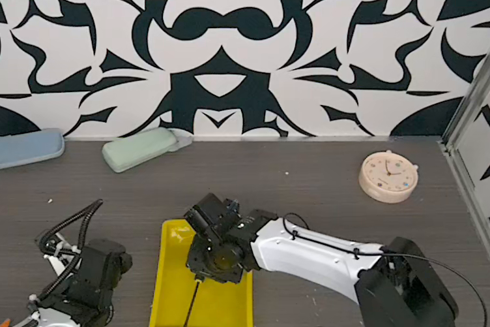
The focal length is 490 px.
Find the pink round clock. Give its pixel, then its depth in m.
(389, 176), 1.129 m
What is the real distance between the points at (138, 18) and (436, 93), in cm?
72.1
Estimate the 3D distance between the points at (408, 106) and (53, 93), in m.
0.864
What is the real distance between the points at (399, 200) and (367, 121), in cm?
23.6
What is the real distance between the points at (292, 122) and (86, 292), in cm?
74.5
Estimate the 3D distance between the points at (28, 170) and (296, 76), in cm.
67.2
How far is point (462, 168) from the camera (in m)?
1.243
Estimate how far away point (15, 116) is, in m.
1.223
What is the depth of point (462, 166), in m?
1.244
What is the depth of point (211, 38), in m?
1.070
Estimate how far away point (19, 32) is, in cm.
104.9
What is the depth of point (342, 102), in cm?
119.8
